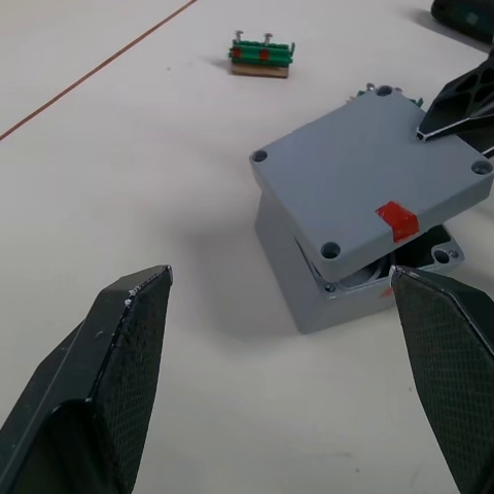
Q1. The grey square plastic lid: how wide?
A1. 2.6 in

Q2. camera to the grey box at pixel (321,304) distance pls
A2. 6.8 in

Q3. Quick one: depth of the grey square plastic lid?
A3. 6.4 in

Q4. Let me check the distance from the grey square plastic lid at pixel (358,160) to the grey box at pixel (321,304).
A4. 2.4 in

